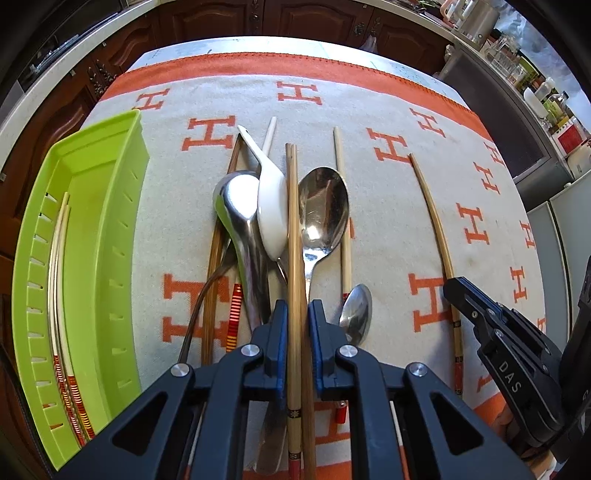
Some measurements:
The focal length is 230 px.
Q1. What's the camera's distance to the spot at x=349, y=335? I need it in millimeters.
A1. About 131 mm

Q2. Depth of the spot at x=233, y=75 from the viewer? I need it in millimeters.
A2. About 206 mm

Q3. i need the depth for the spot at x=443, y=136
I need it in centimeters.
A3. About 22.7 cm

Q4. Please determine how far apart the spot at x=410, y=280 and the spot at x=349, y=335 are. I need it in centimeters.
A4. About 6.8 cm

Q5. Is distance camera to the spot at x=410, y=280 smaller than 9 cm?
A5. No

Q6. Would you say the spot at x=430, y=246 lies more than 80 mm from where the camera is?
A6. Yes

